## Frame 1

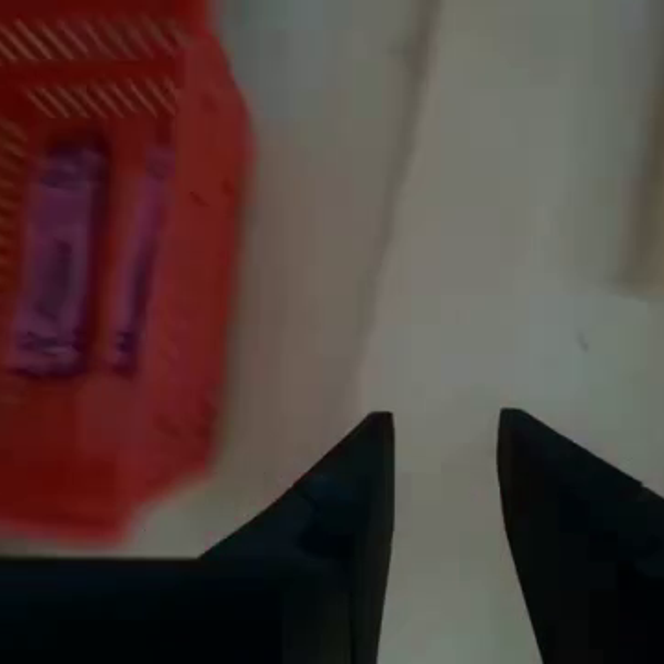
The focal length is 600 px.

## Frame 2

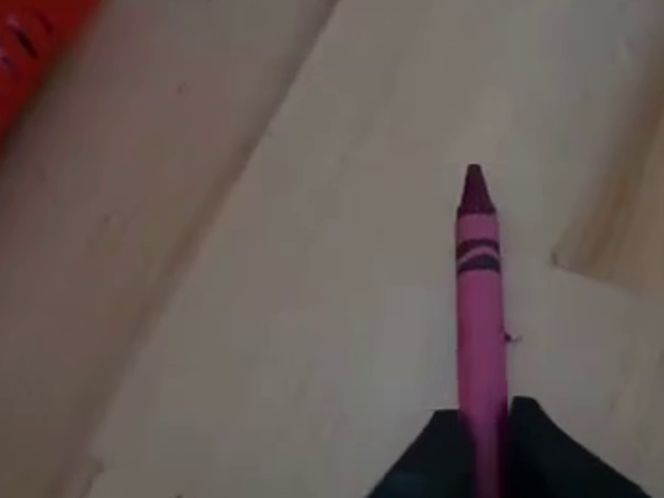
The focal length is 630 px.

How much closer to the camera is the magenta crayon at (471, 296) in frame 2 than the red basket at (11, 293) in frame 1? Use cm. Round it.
11 cm.
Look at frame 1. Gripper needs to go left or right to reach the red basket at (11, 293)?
Left.
